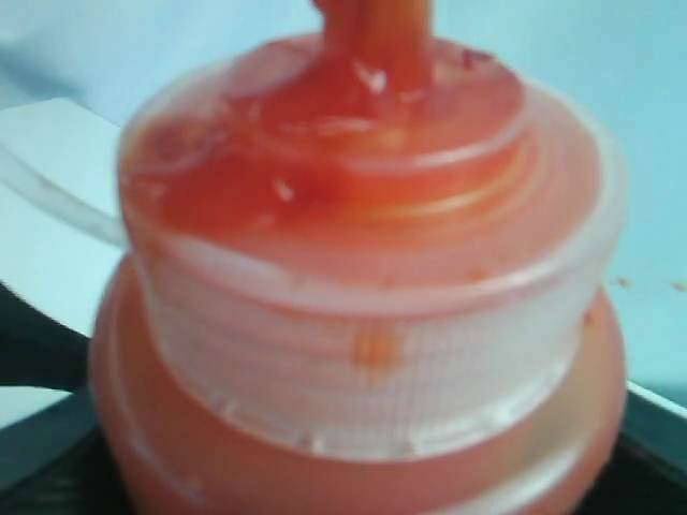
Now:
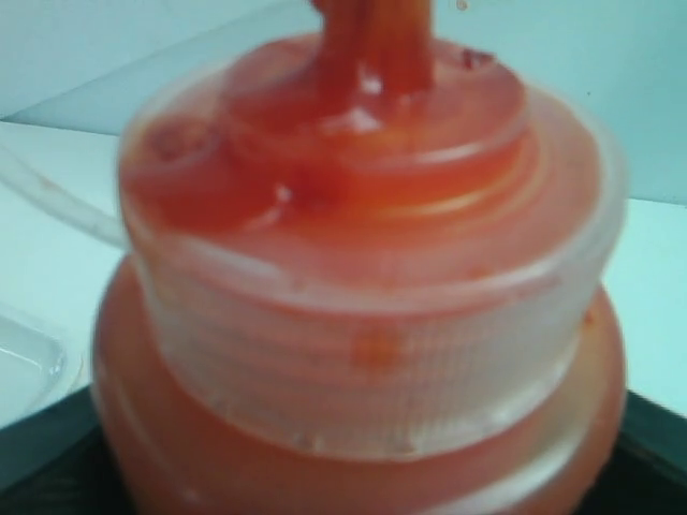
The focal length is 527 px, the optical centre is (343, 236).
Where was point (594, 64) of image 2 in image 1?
out of view
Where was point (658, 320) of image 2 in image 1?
out of view
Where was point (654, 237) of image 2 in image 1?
out of view
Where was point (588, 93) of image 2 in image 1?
out of view
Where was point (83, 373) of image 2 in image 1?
hidden
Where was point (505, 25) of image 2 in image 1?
out of view
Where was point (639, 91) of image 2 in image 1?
out of view
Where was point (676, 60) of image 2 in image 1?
out of view
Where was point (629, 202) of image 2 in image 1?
out of view
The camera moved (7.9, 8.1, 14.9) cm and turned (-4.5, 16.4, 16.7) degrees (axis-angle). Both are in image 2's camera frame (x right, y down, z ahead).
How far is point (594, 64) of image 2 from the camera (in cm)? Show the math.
Match in image 1: out of view, so can't triangulate
Depth ≈ 32.9 cm
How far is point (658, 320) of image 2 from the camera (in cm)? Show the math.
Match in image 1: out of view, so can't triangulate
Depth ≈ 27.9 cm
